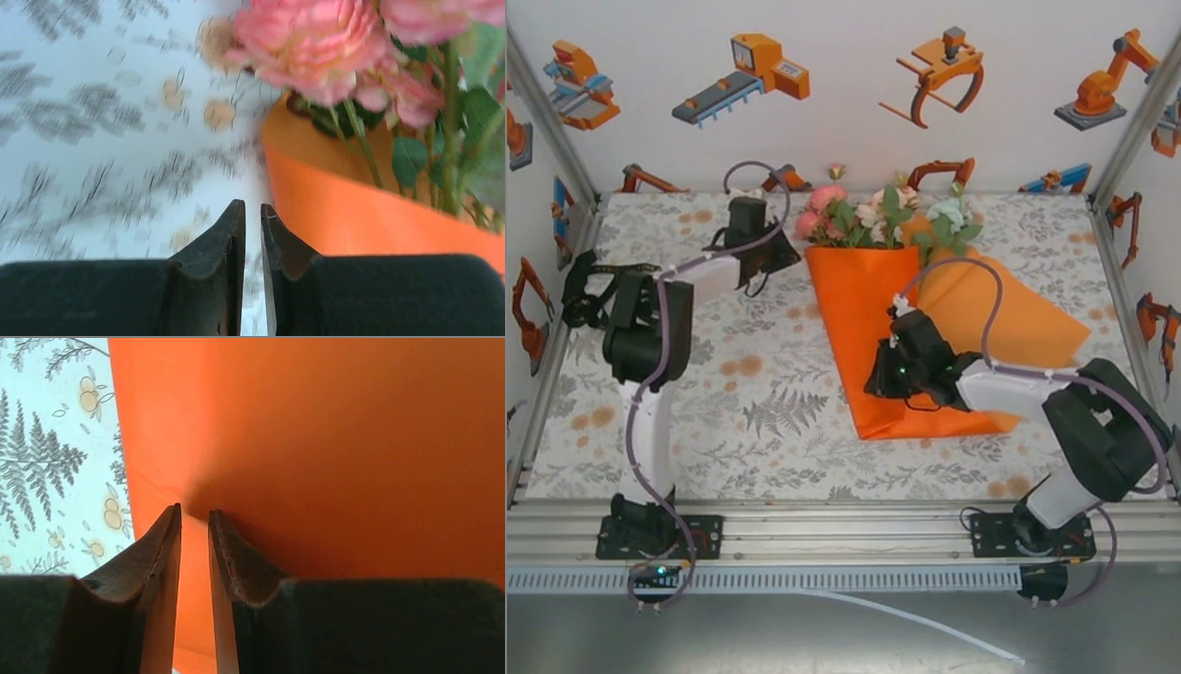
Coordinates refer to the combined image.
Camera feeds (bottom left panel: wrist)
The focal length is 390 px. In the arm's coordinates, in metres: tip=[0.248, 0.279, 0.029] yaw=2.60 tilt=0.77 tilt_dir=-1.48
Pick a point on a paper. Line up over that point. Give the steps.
Paper: at (324, 380)
Going straight down, the gripper lands at: (202, 510)
Offset right in the image ≈ 0.043 m
Offset up in the image ≈ 0.052 m
Image right, in the arm's axes = (cos(yaw), sin(yaw)) = (cos(2.60), sin(2.60)) = (-0.857, 0.516)
Image up, in the arm's axes = (-sin(yaw), cos(yaw)) = (-0.516, -0.857)
Move = offset right × image right + offset up × image up = 0.043 × (-0.857, 0.516) + 0.052 × (-0.516, -0.857) = (-0.064, -0.022) m
New position = tip + move = (0.248, 0.279) + (-0.064, -0.022) = (0.184, 0.257) m
Length of the move = √((-0.064)² + (-0.022)²) = 0.068 m
Lined up already (within 0.02 m)? 0.068 ≥ 0.02, so no
